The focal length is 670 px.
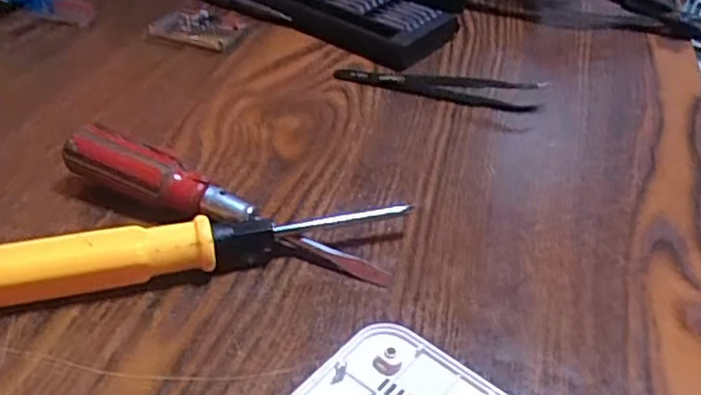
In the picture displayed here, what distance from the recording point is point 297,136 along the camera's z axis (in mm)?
323

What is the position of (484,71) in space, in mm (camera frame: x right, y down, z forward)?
(80, -75, 397)

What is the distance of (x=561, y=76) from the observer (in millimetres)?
391

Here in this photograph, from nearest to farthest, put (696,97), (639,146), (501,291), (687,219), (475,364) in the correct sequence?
(475,364) < (501,291) < (687,219) < (639,146) < (696,97)

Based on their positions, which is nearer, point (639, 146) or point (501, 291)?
point (501, 291)

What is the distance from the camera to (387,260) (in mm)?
262

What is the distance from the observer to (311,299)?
243mm

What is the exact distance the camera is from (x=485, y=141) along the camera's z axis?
0.335m

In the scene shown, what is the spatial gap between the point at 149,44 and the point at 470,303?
24.7cm

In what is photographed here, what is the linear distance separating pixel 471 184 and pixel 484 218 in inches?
0.89

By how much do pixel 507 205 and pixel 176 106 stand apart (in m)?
0.171

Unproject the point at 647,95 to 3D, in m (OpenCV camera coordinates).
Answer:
(0.168, -0.058, 0.377)

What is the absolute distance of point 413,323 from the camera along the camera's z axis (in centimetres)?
23.9

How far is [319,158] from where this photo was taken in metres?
0.309

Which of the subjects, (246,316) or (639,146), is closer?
(246,316)

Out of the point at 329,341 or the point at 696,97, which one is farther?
the point at 696,97

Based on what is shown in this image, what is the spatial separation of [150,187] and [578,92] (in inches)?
9.59

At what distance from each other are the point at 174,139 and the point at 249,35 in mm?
107

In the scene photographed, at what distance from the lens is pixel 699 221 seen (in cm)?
29.6

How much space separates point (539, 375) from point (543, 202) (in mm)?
95

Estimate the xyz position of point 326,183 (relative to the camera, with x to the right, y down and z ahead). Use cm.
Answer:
(-1.1, -0.6, 29.6)

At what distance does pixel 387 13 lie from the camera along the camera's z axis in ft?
1.324

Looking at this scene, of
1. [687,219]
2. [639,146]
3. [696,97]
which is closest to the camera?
[687,219]
